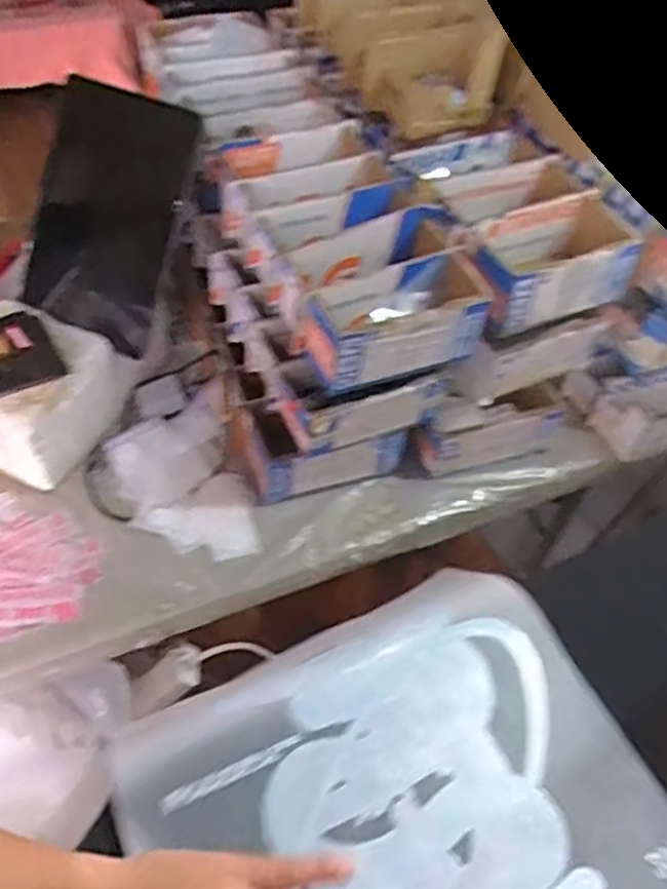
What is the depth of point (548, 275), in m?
0.698
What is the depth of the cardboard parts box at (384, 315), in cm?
65.0
